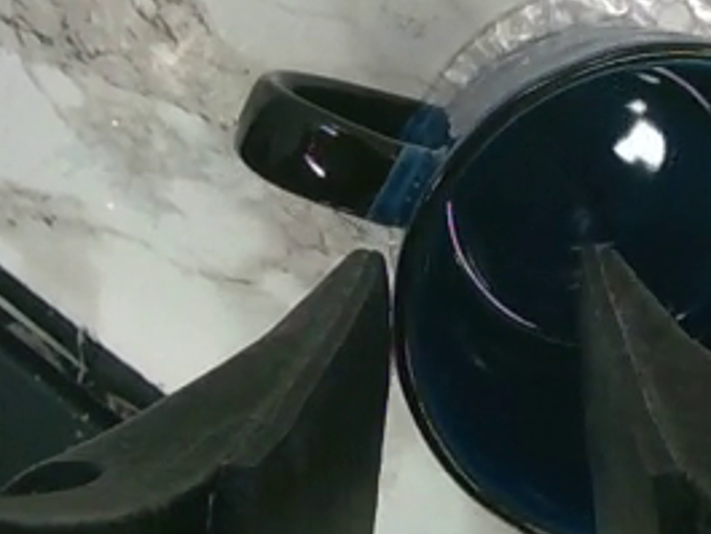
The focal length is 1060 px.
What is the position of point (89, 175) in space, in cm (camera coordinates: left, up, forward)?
(6.2, 2.2, 26.2)

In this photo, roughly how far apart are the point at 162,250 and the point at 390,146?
10.9cm

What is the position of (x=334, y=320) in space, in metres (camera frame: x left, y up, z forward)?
(0.002, -0.006, 0.118)

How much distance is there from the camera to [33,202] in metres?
0.265

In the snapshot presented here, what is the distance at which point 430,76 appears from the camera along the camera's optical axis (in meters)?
0.249

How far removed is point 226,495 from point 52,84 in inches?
7.80

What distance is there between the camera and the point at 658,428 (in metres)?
0.083

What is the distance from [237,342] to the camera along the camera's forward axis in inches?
10.73

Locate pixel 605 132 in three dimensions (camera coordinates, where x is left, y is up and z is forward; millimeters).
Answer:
(-56, 30, 231)

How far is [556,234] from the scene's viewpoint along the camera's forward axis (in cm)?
24.1

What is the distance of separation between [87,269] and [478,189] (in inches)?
3.88

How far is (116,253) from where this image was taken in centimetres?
26.7

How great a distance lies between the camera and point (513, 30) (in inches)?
9.54

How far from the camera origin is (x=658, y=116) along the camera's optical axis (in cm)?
22.9

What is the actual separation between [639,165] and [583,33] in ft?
0.112

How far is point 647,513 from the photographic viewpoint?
0.069 m
